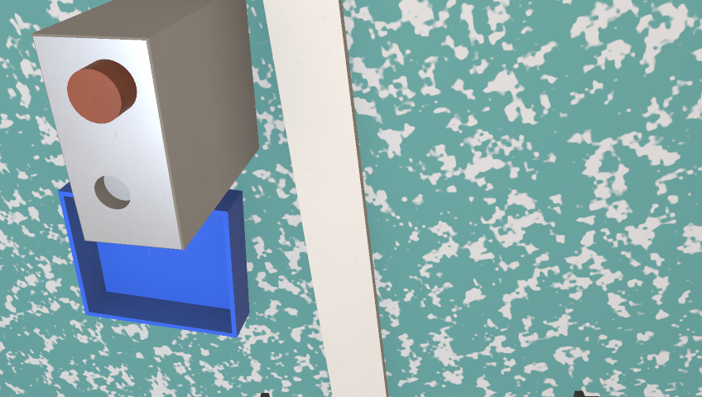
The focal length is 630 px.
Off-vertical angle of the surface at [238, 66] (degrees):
0
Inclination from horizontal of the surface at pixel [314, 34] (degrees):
0
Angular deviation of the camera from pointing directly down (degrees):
31
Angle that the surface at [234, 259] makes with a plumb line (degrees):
2
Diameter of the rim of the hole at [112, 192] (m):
0.01
